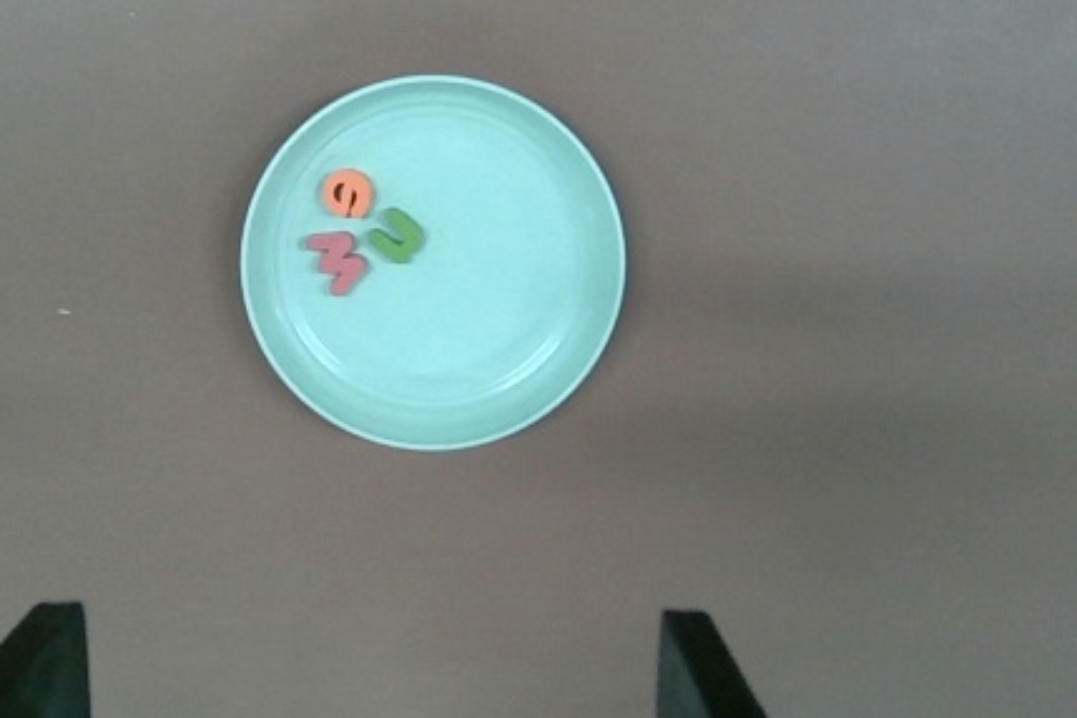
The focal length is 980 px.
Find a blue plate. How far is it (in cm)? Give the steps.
Position in the image: (458, 342)
Edge pixels: (242, 262), (623, 262)
Size in pixels = 623 - 242 = 381 px
Real size ≈ 19.8 cm
Depth = focal length × real size / size in pixels = 980 × 19.8 / 381 = 50.9 cm
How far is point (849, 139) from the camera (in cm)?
51.9
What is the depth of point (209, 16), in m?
0.497
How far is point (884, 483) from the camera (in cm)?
56.3
